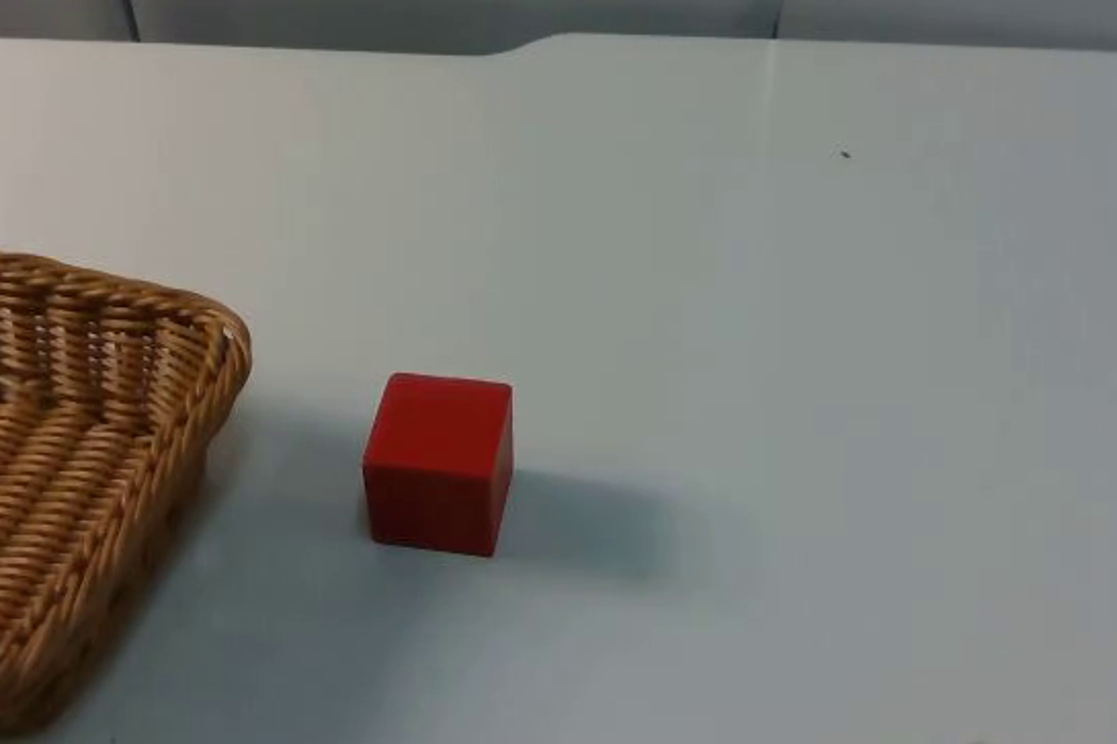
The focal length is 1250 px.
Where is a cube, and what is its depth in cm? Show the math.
Pixel: (435, 462)
Edge pixels: (429, 549), (446, 378)
Apparent size = √((446 − 429)² + (549 − 378)²) = 172 px
True size ≈ 6.8 cm
Distance = focal length × true size / apparent size = 1250 × 6.8 / 172 = 49.4 cm
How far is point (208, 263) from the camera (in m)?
0.61
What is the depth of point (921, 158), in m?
0.66
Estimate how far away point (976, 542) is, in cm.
49.7
